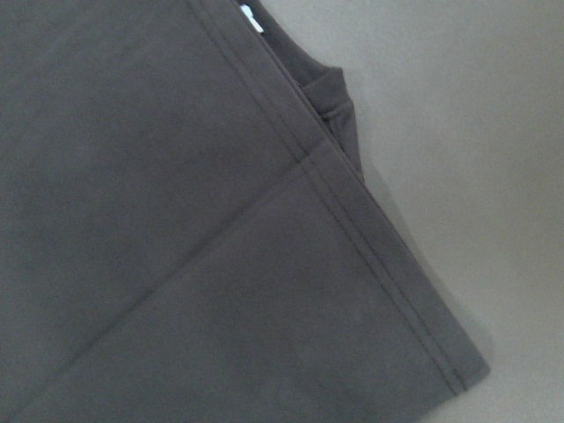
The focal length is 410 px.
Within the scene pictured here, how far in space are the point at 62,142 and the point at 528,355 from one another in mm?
279

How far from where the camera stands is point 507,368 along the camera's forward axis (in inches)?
7.89

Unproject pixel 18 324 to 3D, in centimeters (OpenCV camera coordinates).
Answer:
(-16.0, 6.9, 24.5)

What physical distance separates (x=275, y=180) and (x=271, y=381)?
10.7cm

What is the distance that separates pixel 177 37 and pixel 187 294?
0.476 ft

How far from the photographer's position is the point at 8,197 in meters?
0.25

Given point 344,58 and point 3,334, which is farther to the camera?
point 3,334

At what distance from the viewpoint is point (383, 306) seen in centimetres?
21.0

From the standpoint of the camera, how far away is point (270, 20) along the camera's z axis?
222mm

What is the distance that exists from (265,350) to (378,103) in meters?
0.14

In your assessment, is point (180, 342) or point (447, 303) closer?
point (447, 303)

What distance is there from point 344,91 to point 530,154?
0.319 ft

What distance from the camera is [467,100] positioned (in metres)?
0.21

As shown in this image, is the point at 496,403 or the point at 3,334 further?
the point at 3,334

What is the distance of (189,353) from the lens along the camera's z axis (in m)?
0.23

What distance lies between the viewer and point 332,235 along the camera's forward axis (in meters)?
0.21

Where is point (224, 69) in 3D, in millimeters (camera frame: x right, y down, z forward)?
(-33, -78, 226)

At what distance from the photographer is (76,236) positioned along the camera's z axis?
0.24 m

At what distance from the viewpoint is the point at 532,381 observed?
0.20 meters

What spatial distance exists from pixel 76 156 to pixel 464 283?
227 mm

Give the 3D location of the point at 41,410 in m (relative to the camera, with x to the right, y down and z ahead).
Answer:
(-0.144, 0.119, 0.241)
